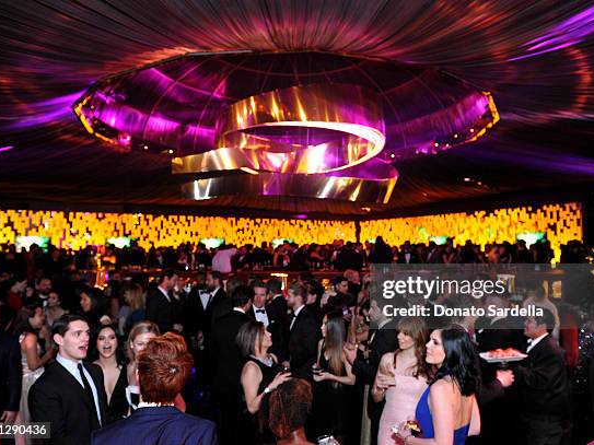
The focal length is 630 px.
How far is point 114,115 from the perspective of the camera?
36.0ft

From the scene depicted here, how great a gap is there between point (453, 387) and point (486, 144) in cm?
833

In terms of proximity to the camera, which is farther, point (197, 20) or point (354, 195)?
point (354, 195)

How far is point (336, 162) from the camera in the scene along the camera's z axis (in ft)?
32.4

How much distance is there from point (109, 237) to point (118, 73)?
14115 mm

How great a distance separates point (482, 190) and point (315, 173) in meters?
8.21

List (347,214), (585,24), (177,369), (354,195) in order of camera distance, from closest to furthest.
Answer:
(177,369) < (585,24) < (354,195) < (347,214)

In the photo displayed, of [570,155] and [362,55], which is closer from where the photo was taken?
[362,55]

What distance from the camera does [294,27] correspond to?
5.55 meters

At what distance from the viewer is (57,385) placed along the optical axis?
10.7 feet

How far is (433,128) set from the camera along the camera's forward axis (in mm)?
11927

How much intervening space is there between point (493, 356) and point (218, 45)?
13.7 feet

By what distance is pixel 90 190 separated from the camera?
1648 centimetres

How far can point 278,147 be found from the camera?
11.2 meters

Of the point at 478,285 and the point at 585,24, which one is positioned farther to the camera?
the point at 478,285

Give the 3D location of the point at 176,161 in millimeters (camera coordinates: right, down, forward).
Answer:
(-1847, -941, 9781)

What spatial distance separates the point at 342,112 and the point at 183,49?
216cm

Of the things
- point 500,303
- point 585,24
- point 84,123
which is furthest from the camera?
point 84,123

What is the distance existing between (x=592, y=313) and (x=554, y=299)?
29.2 inches

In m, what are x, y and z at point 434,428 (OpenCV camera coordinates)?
(0.64, 0.95, 2.92)

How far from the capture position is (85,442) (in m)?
3.23

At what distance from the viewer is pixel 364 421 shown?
17.4 ft

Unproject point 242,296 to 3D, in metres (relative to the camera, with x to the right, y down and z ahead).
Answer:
(-0.52, 0.71, 6.10)
